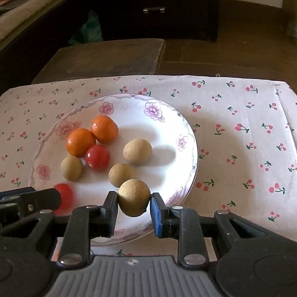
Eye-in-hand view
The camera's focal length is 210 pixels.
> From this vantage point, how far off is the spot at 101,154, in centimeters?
Around 22.3 centimeters.
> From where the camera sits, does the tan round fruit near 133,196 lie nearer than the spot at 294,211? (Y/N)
Y.
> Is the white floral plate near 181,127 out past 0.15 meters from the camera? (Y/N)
Y.
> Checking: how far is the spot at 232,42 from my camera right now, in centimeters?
Around 85.4 centimeters.
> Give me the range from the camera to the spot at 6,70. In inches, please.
Around 16.8 inches.
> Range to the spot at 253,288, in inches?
Around 1.6 inches.
